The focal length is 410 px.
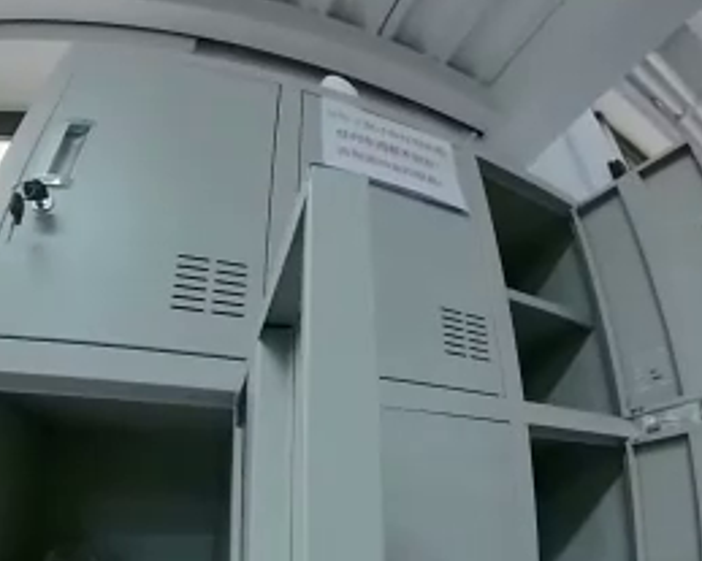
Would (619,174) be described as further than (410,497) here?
Yes

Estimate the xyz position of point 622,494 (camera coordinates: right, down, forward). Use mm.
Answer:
(457, 314, 540)

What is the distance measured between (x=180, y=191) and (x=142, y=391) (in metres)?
0.217

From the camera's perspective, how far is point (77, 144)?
0.414 metres

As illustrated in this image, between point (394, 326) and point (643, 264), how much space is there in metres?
0.490

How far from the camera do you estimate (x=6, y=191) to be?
35.5 centimetres

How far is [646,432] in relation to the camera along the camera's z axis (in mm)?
531

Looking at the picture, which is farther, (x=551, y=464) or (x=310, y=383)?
(x=551, y=464)

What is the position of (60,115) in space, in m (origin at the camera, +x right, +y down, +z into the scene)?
(-0.318, -0.212, 0.430)

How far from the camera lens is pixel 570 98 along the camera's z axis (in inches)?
59.36

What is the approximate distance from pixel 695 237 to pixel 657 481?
38.6 centimetres

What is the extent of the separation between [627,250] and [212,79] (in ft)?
2.264

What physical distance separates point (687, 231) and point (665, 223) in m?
0.041

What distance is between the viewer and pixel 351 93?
0.696 m

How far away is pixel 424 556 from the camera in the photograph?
12.42 inches

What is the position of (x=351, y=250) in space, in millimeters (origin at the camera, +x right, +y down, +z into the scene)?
(0, -9, 129)

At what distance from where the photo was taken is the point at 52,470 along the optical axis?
20.10 inches

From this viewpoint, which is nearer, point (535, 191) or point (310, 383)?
point (310, 383)

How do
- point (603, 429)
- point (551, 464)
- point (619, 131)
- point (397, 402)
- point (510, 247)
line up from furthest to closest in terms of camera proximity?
point (619, 131)
point (510, 247)
point (551, 464)
point (603, 429)
point (397, 402)

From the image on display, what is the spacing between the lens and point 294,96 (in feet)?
1.937

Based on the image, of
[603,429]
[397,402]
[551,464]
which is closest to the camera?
[397,402]

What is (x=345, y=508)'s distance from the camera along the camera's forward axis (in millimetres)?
90

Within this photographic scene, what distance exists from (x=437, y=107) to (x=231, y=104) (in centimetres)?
128.1
